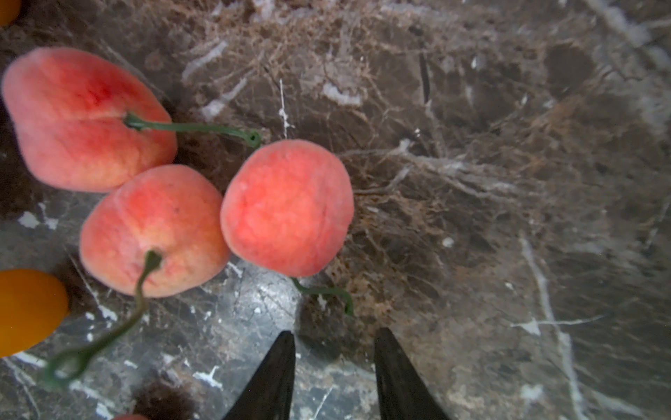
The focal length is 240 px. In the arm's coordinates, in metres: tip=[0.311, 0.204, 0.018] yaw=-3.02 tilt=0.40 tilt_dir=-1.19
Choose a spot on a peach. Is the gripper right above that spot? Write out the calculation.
Peach: pixel (287, 206)
Where the gripper would land: (337, 332)
Offset right in the image ~ -0.009 m
Offset up in the image ~ 0.053 m
Image right, in the arm's axes = (cos(yaw), sin(yaw)) = (cos(-3.02), sin(-3.02)) = (-0.993, -0.121)
Image up, in the arm's axes = (-sin(yaw), cos(yaw)) = (0.121, -0.993)
Move = offset right * image right + offset up * image up = -0.009 * (-0.993, -0.121) + 0.053 * (0.121, -0.993) = (0.015, -0.052) m
New position = tip + move = (0.311, 0.204) + (0.015, -0.052) = (0.326, 0.152) m
Length of the move = sqrt(0.015**2 + (-0.052)**2) = 0.054 m
Lined up (within 0.02 m)? 0.054 >= 0.02, so no
